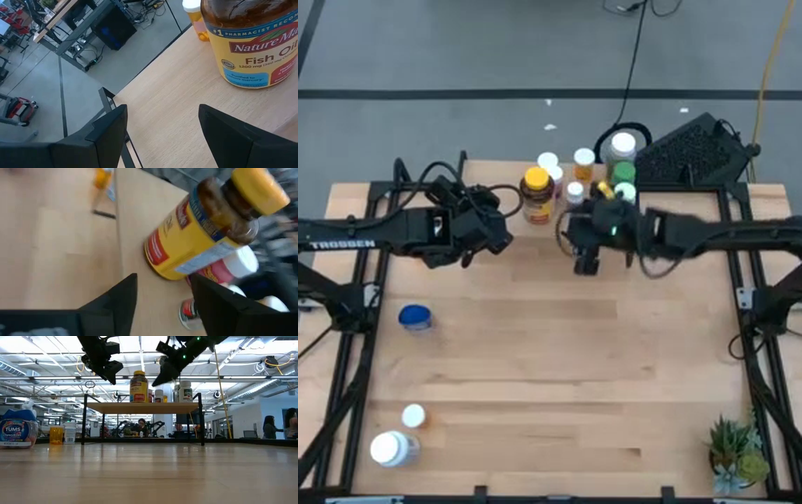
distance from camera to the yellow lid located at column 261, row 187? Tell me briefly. Depth: 100 mm.
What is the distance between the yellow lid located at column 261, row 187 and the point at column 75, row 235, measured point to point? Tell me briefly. roughly 315 mm
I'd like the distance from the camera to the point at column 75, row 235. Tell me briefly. I'd estimate 315 mm.
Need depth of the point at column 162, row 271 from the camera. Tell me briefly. It's roughly 175 mm from the lens.
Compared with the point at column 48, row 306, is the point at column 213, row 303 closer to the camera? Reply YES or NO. YES.
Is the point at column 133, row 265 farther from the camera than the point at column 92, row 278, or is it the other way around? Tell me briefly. I'd go with the point at column 92, row 278.
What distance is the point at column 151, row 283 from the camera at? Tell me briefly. Looks like 183 mm.
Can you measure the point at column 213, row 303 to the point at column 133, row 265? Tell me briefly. I get 117 mm.
